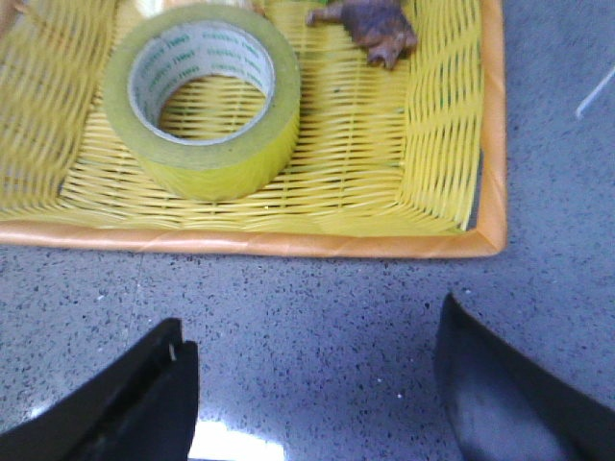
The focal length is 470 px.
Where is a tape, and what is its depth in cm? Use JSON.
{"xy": [190, 42], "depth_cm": 29.0}
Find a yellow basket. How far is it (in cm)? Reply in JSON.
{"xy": [398, 148], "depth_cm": 31.0}
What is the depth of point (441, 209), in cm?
26.4
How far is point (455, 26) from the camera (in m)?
0.294
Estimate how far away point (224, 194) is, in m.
0.282
